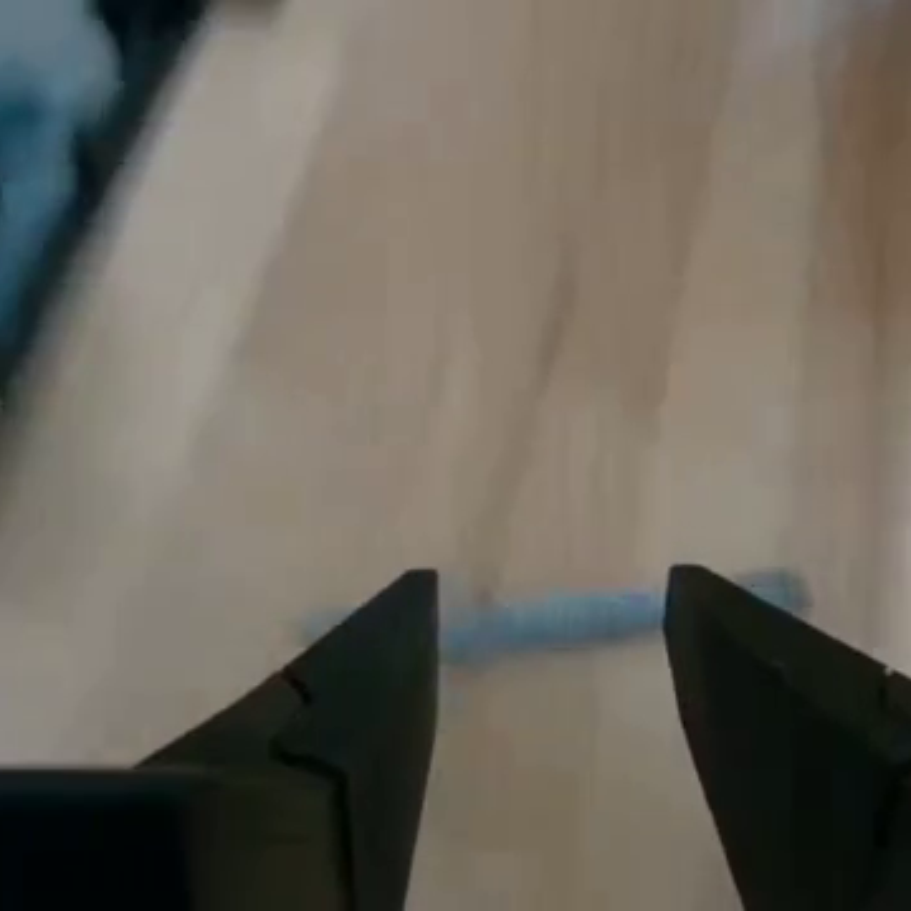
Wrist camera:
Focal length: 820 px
What do the fingertips have to move, sideways, up/down and forward/back, to reach the crayon located at <583, 621>? [cm] Right 1 centimetre, down 2 centimetres and forward 3 centimetres.
